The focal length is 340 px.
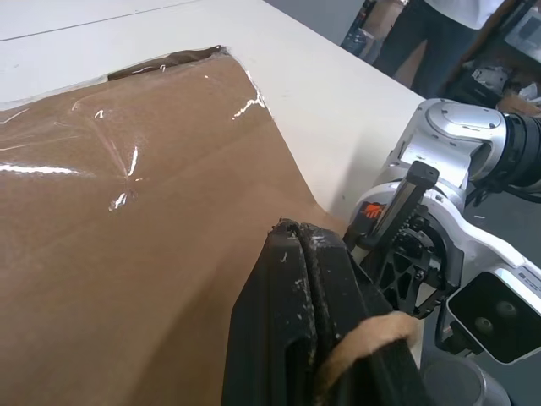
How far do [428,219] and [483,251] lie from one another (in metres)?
0.030

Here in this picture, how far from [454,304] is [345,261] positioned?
14.2 centimetres

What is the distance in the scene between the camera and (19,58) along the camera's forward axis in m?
0.238

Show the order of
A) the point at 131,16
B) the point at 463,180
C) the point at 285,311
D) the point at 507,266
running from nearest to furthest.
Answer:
the point at 285,311, the point at 507,266, the point at 463,180, the point at 131,16

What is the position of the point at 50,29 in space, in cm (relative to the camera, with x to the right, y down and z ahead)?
(-18.4, -14.9, 27.7)

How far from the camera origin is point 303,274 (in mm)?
67

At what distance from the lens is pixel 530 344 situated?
16.1 centimetres

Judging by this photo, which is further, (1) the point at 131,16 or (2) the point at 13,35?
(1) the point at 131,16

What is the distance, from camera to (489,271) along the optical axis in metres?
0.164

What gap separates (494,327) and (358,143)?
10.03 inches

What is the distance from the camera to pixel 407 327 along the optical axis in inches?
2.39

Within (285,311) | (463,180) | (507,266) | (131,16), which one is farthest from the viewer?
(131,16)

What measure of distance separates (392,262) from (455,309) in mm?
46

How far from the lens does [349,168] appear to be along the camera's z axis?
1.134 ft

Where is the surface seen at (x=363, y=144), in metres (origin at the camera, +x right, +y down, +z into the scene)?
(0.109, -0.071, 0.388)

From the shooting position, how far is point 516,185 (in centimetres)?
28.0

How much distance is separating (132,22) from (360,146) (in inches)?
11.00

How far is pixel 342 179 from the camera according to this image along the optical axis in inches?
12.95

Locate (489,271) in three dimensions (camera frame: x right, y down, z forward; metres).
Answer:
(0.109, 0.033, 0.164)

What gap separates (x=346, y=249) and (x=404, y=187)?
90 mm

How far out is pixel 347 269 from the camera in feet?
0.224

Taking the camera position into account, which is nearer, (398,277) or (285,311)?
(285,311)

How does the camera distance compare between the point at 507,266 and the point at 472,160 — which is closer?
the point at 507,266
